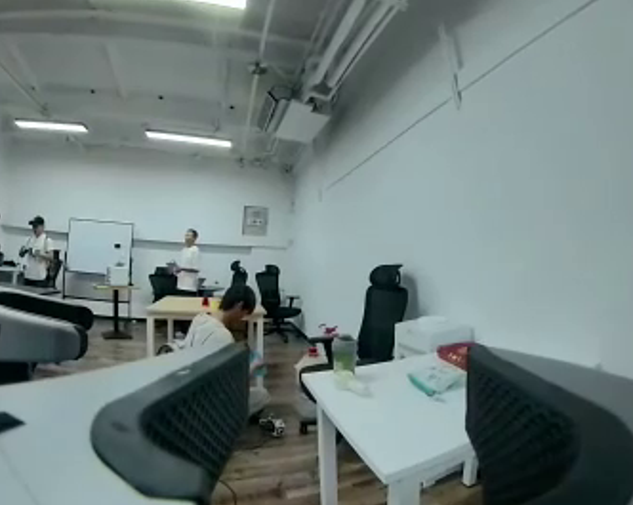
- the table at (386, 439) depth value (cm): 61.8
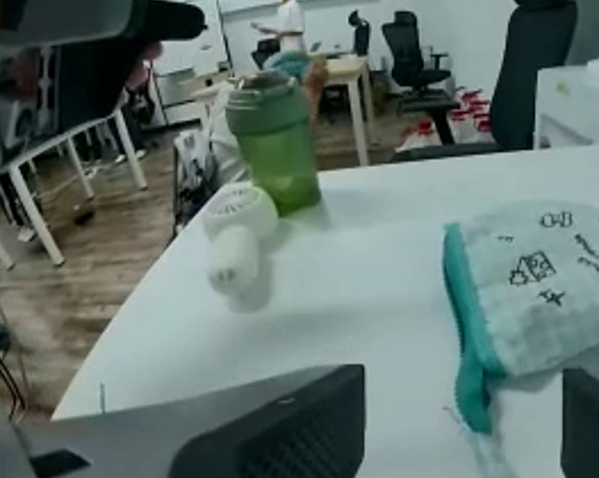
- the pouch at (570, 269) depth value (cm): 16.2
